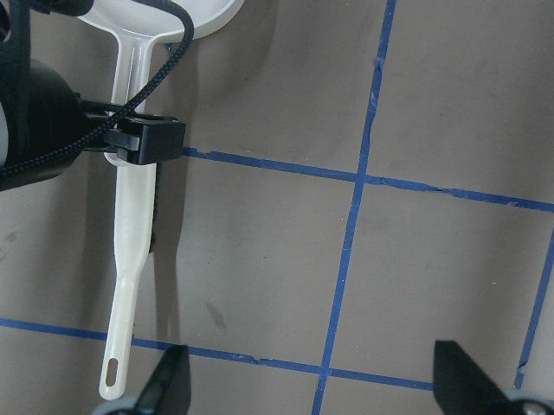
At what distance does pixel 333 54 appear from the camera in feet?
1.46

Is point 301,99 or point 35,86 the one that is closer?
point 35,86

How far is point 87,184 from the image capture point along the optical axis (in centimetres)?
46.8

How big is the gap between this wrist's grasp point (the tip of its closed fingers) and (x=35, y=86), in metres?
0.20

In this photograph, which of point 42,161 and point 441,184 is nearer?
point 42,161

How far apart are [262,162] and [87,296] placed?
26.6cm

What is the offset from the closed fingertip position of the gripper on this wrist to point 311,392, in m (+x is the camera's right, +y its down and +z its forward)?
(0.028, 0.171, 0.338)

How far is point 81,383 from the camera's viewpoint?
500 millimetres

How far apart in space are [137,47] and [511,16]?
40.1cm

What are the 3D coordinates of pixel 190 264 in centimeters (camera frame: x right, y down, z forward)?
(-10.5, 6.7, 47.8)

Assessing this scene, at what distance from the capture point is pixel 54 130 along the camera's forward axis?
22.3 cm

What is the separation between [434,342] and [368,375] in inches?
3.56

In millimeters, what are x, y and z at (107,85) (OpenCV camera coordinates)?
(-193, -138, 454)

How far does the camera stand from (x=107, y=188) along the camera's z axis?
1.536 feet

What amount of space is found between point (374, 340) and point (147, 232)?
295 mm

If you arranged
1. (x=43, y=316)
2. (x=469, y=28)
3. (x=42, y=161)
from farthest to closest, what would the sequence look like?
(x=43, y=316)
(x=469, y=28)
(x=42, y=161)

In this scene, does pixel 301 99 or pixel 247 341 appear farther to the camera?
pixel 247 341

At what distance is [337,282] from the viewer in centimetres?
47.9

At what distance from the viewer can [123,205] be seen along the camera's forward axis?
422 millimetres

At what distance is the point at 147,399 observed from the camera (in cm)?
11.1

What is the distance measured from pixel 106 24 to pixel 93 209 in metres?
0.20

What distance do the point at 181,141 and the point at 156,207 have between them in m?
0.18

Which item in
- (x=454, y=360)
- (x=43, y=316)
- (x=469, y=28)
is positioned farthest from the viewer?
(x=43, y=316)

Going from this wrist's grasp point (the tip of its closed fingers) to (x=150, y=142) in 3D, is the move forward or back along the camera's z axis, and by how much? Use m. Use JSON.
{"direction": "forward", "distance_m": 0.116}

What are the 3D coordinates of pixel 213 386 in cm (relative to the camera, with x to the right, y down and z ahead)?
(-8.1, 22.2, 49.8)

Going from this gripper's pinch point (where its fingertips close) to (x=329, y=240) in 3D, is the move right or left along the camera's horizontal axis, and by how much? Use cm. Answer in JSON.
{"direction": "right", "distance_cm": 4.8}

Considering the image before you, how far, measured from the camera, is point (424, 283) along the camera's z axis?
0.48 metres
